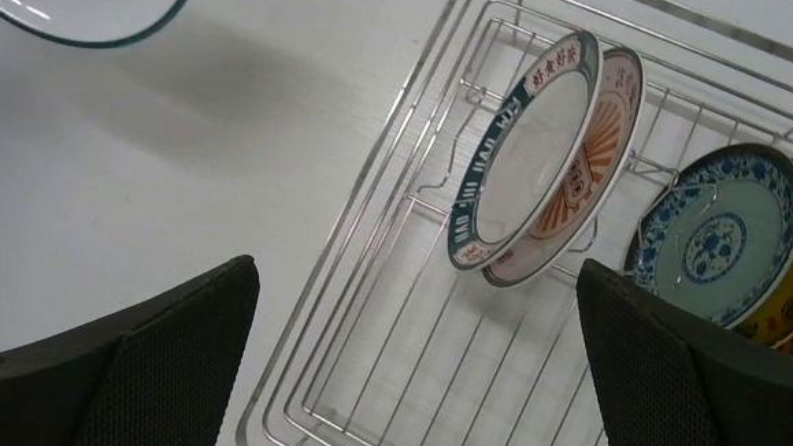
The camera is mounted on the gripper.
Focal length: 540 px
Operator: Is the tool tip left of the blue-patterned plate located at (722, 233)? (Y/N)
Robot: Y
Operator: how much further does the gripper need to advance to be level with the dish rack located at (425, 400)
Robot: 7.8 centimeters
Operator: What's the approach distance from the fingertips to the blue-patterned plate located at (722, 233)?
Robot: 14.1 centimeters
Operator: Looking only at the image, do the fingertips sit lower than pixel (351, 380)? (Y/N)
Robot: N
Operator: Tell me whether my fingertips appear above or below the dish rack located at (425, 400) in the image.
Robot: above
